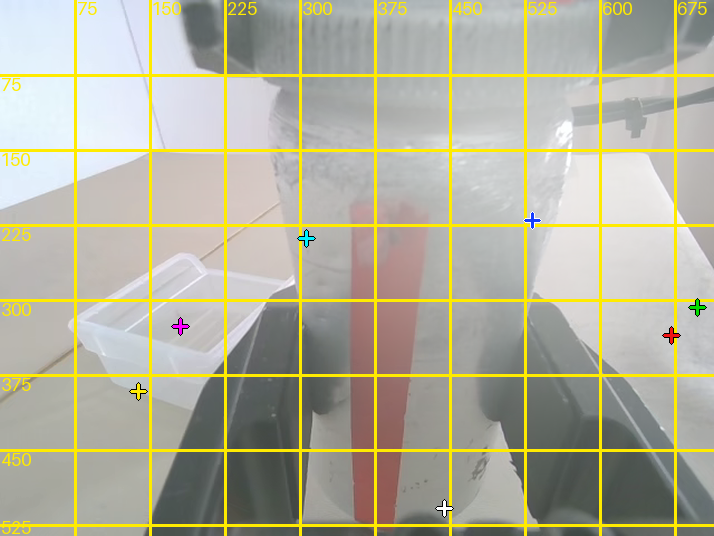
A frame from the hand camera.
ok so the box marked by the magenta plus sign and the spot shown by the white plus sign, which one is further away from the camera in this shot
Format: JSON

{"answer": "box marked by the magenta plus sign"}

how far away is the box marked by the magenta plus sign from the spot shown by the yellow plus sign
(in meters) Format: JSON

{"answer_m": 0.055}

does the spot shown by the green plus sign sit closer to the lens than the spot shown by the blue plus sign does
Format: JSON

{"answer": false}

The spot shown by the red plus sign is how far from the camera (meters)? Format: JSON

{"answer_m": 0.247}

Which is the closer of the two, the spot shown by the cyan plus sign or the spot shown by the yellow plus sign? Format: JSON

{"answer": "spot shown by the cyan plus sign"}

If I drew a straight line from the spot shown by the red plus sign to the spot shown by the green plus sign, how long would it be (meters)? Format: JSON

{"answer_m": 0.040}

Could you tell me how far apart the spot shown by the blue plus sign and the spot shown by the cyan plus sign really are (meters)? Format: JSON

{"answer_m": 0.032}

